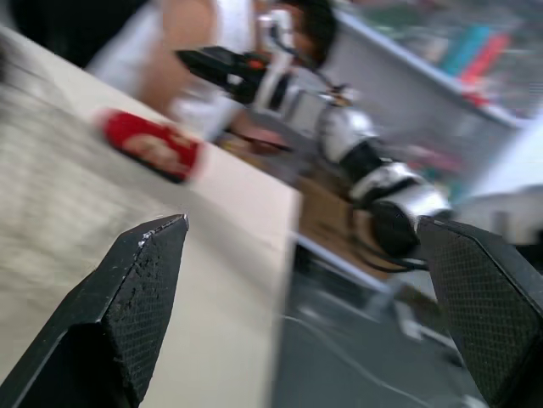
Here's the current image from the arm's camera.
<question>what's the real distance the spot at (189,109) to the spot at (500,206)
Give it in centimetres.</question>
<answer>Best guess: 73.5 cm.</answer>
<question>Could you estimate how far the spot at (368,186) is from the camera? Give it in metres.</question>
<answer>Looks like 0.382 m.</answer>
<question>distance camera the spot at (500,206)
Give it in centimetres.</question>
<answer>It's 32.8 cm away.</answer>
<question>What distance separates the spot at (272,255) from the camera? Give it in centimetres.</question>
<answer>It's 46.2 cm away.</answer>
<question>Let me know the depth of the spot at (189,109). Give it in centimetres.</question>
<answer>86.2 cm or so.</answer>
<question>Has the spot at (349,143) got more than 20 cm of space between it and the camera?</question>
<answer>Yes</answer>
